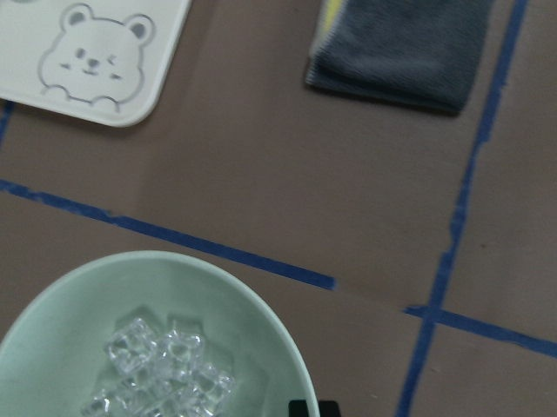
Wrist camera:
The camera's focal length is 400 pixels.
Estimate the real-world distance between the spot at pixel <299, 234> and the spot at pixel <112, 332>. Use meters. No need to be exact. roughly 0.16 m
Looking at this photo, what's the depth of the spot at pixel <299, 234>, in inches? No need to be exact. roughly 12 in
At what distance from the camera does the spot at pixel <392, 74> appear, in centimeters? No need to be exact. roughly 30 cm
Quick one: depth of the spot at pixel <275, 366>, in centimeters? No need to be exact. roughly 19 cm
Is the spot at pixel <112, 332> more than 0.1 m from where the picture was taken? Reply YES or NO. YES
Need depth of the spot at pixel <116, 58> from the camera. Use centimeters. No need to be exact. roughly 35 cm
